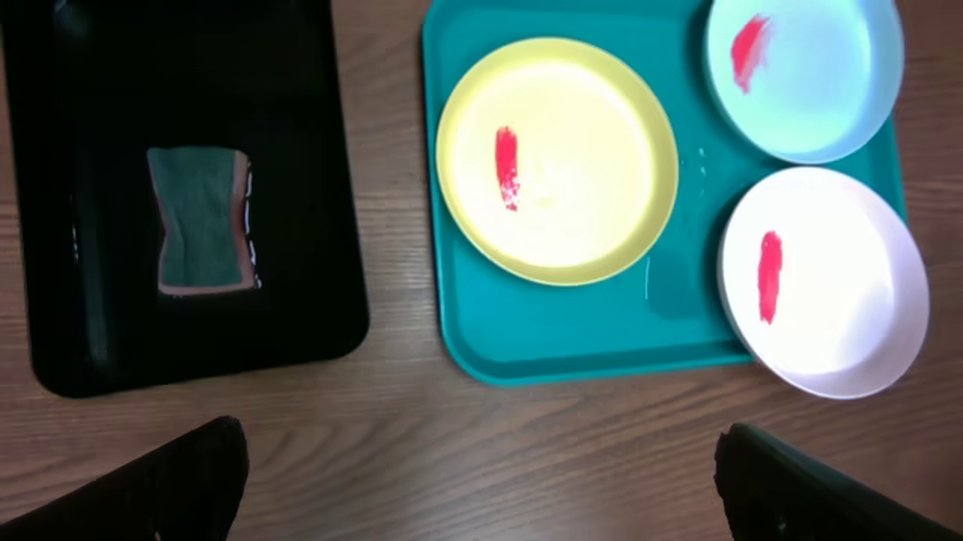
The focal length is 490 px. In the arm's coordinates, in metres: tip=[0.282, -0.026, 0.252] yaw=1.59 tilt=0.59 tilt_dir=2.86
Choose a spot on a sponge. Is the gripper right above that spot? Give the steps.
Sponge: pixel (197, 218)
Where the gripper would land: (409, 355)
Offset right in the picture ~ -0.135 m
Offset up in the picture ~ 0.086 m
Picture right, in the arm's axes = (cos(yaw), sin(yaw)) = (cos(1.59), sin(1.59)) = (-0.019, 1.000)
Picture up, in the arm's axes = (-sin(yaw), cos(yaw)) = (-1.000, -0.019)
Move = offset right * picture right + offset up * picture up = -0.135 * (-0.019, 1.000) + 0.086 * (-1.000, -0.019) = (-0.083, -0.137) m
New position = tip + move = (0.282, -0.026) + (-0.083, -0.137) = (0.199, -0.163) m
Distance to move = sqrt((-0.083)**2 + (-0.137)**2) = 0.160 m
Lined up (within 0.02 m)? 0.160 >= 0.02, so no
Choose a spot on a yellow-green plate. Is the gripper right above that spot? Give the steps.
Yellow-green plate: pixel (557, 158)
Where the gripper would land: (409, 355)
Offset right in the picture ~ 0.108 m
Offset up in the picture ~ 0.152 m
Picture right, in the arm's axes = (cos(yaw), sin(yaw)) = (cos(1.59), sin(1.59)) = (-0.019, 1.000)
Picture up, in the arm's axes = (-sin(yaw), cos(yaw)) = (-1.000, -0.019)
Move = offset right * picture right + offset up * picture up = 0.108 * (-0.019, 1.000) + 0.152 * (-1.000, -0.019) = (-0.154, 0.105) m
New position = tip + move = (0.282, -0.026) + (-0.154, 0.105) = (0.128, 0.079) m
Distance to move = sqrt((-0.154)**2 + 0.105**2) = 0.186 m
Lined up (within 0.02 m)? 0.186 >= 0.02, so no
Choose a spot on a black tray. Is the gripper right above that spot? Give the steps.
Black tray: pixel (91, 301)
Where the gripper would land: (409, 355)
Offset right in the picture ~ -0.204 m
Offset up in the picture ~ 0.034 m
Picture right, in the arm's axes = (cos(yaw), sin(yaw)) = (cos(1.59), sin(1.59)) = (-0.019, 1.000)
Picture up, in the arm's axes = (-sin(yaw), cos(yaw)) = (-1.000, -0.019)
Move = offset right * picture right + offset up * picture up = -0.204 * (-0.019, 1.000) + 0.034 * (-1.000, -0.019) = (-0.030, -0.205) m
New position = tip + move = (0.282, -0.026) + (-0.030, -0.205) = (0.252, -0.231) m
Distance to move = sqrt((-0.030)**2 + (-0.205)**2) = 0.207 m
Lined up (within 0.02 m)? 0.207 >= 0.02, so no
